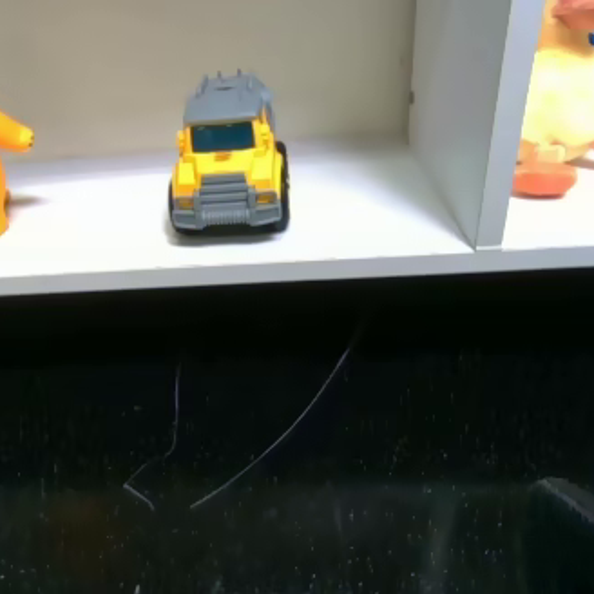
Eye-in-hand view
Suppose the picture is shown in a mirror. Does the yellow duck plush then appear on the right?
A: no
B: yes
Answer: A
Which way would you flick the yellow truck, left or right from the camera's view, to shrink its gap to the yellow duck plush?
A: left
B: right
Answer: B
